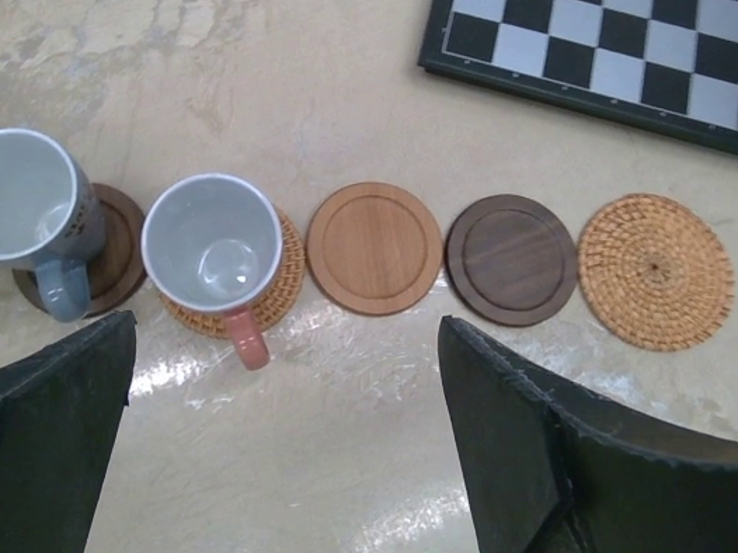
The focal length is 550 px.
* **breadth of the dark brown coaster at [511, 251]:** 8.8 cm
* **the woven coaster at [654, 267]_width:** 10.8 cm
* **measured depth of the woven coaster at [654, 267]:** 36.7 cm
